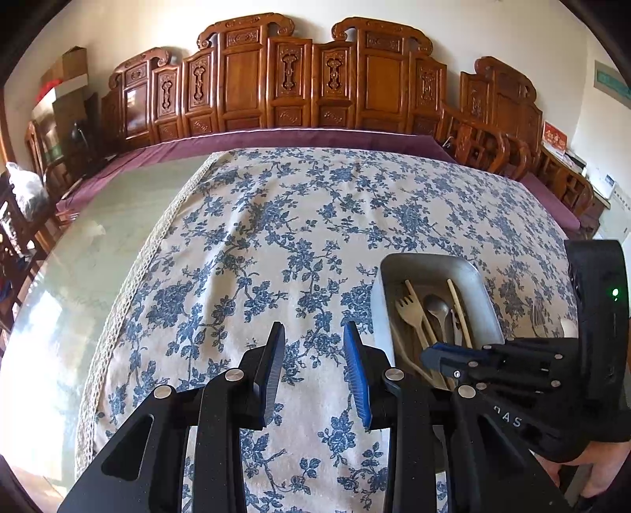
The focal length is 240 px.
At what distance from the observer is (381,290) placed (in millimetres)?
212

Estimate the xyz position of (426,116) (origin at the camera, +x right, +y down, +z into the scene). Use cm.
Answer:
(58.5, -79.8, 99.4)

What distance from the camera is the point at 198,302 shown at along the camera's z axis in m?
0.261

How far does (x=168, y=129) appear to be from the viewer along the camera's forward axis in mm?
1040

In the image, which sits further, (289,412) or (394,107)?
(394,107)

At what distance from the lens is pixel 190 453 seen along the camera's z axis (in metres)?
0.150

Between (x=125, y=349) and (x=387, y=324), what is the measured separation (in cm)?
28.9

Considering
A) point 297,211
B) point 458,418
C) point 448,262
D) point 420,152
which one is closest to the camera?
point 458,418

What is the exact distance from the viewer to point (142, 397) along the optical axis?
0.178 m

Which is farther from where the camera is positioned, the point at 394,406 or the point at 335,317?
the point at 335,317

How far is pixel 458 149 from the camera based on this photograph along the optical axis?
86.9 centimetres

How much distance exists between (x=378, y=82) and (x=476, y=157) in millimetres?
606

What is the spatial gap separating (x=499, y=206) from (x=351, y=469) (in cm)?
59.1

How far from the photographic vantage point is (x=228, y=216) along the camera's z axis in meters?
0.372

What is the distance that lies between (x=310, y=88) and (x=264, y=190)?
0.919 m

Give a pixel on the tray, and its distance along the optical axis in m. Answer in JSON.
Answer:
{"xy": [483, 292], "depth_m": 0.215}

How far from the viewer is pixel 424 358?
0.564ft

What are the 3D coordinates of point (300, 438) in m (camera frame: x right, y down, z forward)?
(-0.013, 0.146, 0.172)
